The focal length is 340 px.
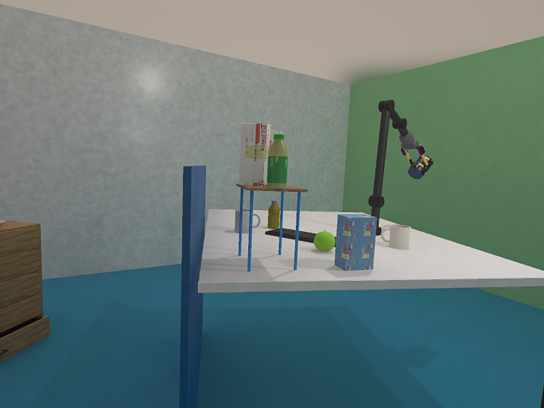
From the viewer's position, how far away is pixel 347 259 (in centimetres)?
102.1

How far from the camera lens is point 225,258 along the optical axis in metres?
1.098

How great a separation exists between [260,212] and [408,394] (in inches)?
53.08

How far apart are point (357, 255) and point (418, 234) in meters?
0.809

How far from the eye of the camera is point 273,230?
1.529m

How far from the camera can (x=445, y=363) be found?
2.147m

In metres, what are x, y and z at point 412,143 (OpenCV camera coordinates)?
(0.754, -0.323, 1.802)

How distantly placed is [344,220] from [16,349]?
218.5cm

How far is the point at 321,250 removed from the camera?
48.79 inches

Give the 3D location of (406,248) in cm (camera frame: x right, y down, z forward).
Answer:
(54.5, 18.0, 135.6)

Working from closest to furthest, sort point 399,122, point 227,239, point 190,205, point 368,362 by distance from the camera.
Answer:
point 190,205 → point 227,239 → point 399,122 → point 368,362

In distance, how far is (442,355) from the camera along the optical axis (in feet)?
7.358

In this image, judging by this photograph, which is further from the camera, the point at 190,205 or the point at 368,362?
the point at 368,362

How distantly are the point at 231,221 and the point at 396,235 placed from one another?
0.873 meters

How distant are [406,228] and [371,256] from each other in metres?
0.378

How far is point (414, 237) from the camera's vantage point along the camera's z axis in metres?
1.608

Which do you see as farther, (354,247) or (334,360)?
(334,360)

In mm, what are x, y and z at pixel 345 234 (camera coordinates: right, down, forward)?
(223, 92, 1023)

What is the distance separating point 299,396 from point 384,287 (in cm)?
114.1

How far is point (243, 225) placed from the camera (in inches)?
59.71

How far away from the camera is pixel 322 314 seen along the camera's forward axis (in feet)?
9.160

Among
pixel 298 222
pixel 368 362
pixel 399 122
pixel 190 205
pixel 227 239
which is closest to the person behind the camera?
pixel 190 205
